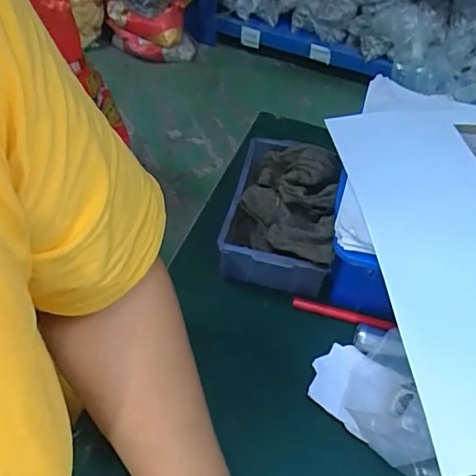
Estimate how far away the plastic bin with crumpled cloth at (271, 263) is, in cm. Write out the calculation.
Opposite edges: (275, 139), (275, 290)
True size ≈ 13.6 cm
Size in the image = 290 − 139 = 151 px
Focal length ≈ 490 px
Depth = focal length × true size ÷ size in the image = 490 × 13.6 ÷ 151 = 44.1 cm
